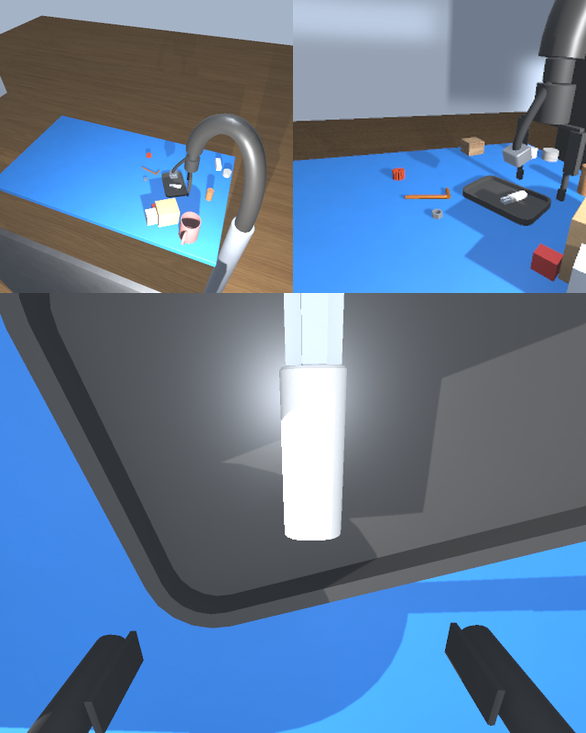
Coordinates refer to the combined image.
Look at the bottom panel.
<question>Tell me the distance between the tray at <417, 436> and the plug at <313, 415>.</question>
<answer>1.2 in</answer>
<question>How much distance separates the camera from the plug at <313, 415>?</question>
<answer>2.6 in</answer>
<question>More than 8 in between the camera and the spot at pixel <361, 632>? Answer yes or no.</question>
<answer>No</answer>
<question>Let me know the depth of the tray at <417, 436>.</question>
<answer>3.1 in</answer>
